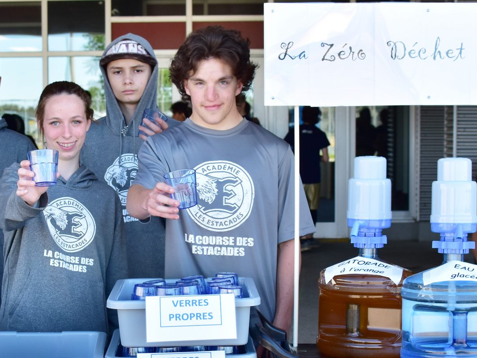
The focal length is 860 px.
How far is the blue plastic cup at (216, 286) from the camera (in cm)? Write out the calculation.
Endpoints: (206, 282), (232, 282)
Physical span ≈ 7.7 cm
Span in the image = 232 − 206 = 26 px
Depth = focal length × physical span ÷ span in the image = 860 × 7.7 ÷ 26 = 254.7 cm
